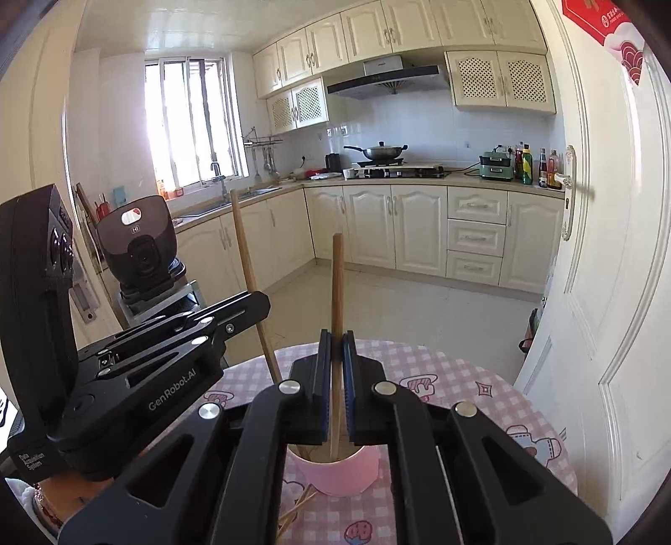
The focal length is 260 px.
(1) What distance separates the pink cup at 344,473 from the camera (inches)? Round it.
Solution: About 6 in
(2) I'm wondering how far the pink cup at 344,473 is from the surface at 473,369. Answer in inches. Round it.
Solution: About 10 in
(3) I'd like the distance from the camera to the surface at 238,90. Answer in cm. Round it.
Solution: About 193 cm
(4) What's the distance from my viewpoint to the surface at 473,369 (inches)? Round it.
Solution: About 12 in
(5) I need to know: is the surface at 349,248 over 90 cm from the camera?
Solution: Yes
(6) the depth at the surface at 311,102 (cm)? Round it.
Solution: About 195 cm
